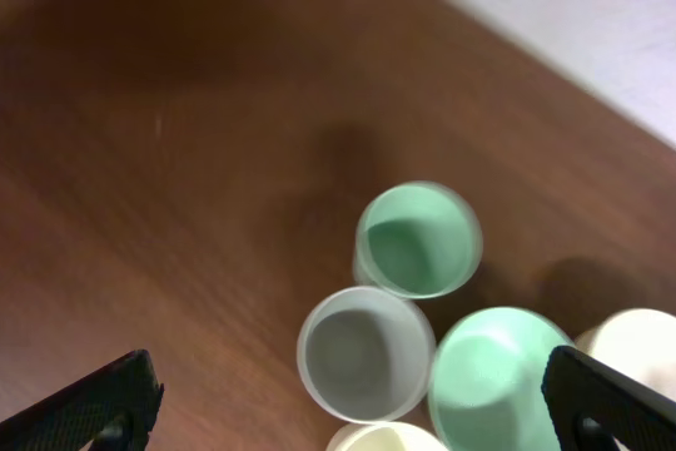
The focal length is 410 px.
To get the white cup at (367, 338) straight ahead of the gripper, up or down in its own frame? down
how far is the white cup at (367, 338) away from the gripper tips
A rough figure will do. 23 centimeters
